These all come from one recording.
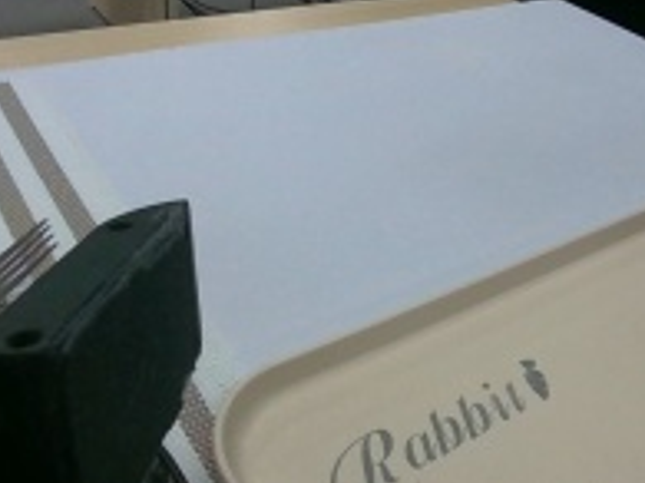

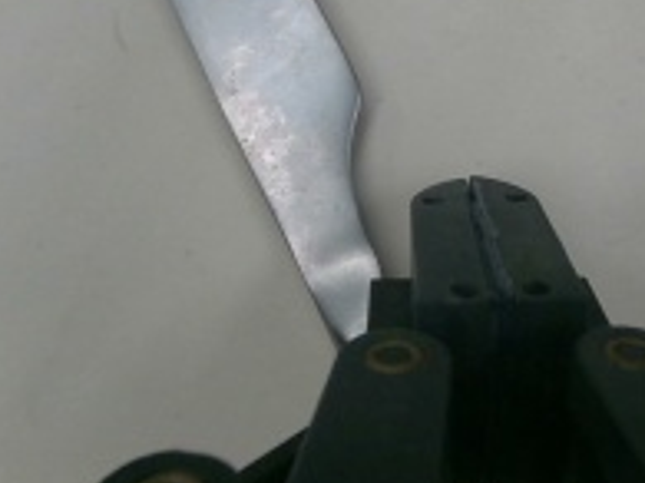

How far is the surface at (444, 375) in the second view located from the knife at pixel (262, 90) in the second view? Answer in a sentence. That's roughly 65mm.
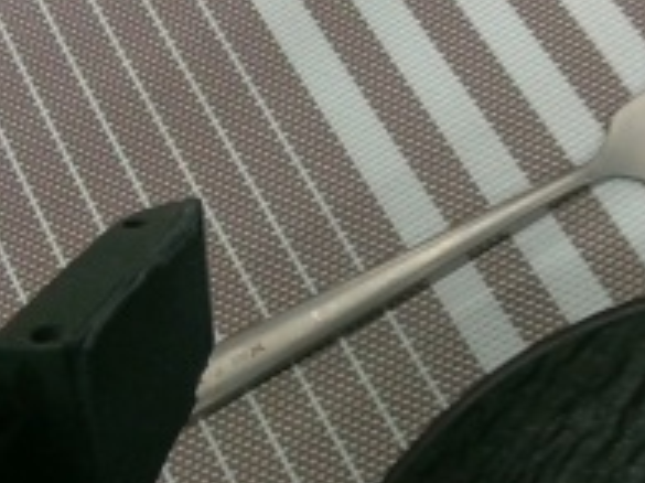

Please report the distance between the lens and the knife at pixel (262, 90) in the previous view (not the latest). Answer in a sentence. The depth is 117mm.
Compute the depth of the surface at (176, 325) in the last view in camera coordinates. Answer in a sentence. I'd estimate 92mm.
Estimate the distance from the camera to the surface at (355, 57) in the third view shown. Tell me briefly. Estimated at 187mm.
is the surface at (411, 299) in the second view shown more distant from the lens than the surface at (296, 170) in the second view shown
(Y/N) N
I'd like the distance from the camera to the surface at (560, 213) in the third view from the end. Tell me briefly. Roughly 383mm.
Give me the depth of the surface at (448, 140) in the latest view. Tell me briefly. 178mm, roughly.
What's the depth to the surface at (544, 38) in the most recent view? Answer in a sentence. I'd say 177mm.
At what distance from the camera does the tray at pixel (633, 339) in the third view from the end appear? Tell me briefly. Maybe 305mm.
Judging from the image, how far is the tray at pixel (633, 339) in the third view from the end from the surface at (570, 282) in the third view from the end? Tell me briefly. Around 40mm.
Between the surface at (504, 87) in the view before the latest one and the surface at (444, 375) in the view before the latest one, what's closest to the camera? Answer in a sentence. I'd say the surface at (444, 375) in the view before the latest one.
